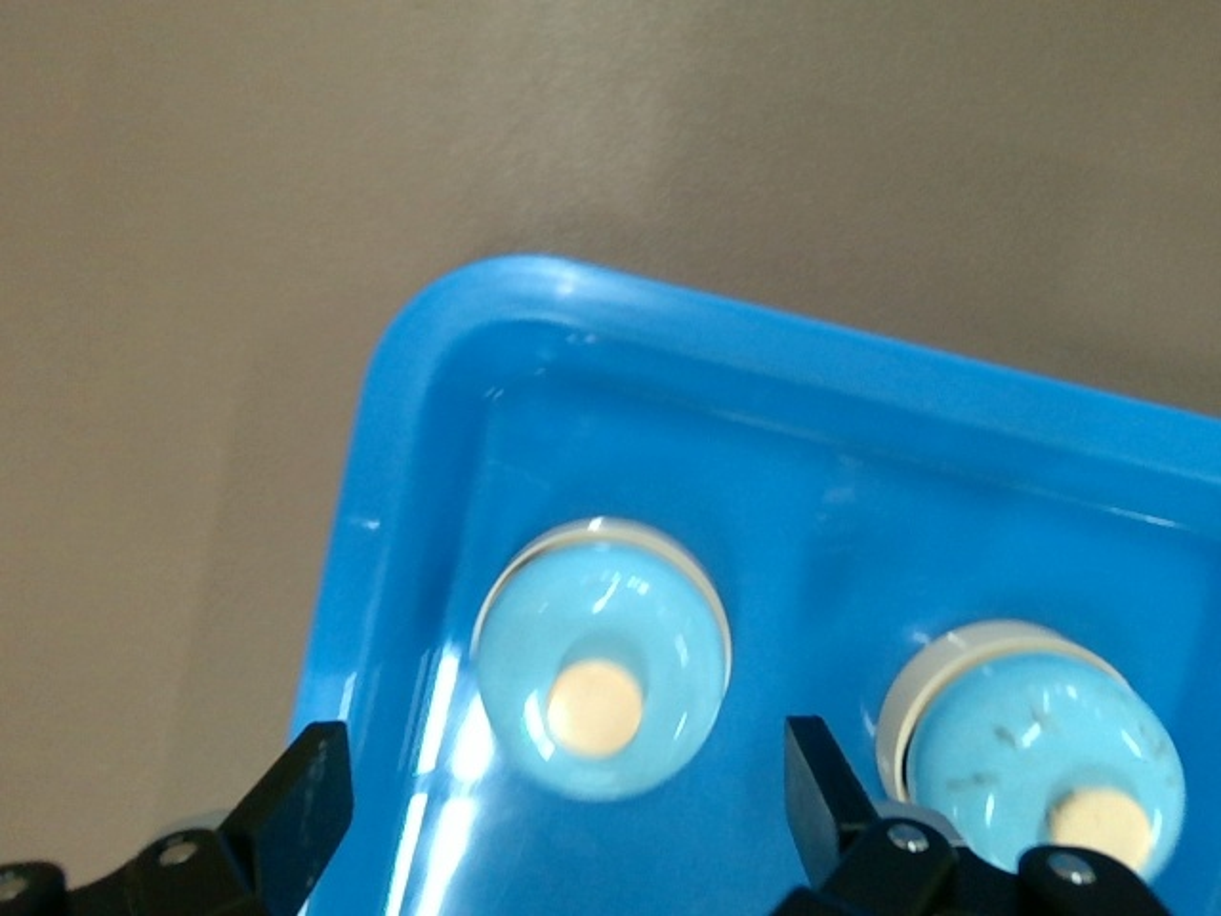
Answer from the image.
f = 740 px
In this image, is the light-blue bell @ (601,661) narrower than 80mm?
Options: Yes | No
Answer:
Yes
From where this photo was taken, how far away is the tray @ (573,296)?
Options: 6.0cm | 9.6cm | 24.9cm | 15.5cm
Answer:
15.5cm
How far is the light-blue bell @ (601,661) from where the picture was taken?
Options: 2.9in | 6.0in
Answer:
6.0in
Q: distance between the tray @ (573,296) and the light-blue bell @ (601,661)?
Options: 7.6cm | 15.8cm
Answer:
7.6cm
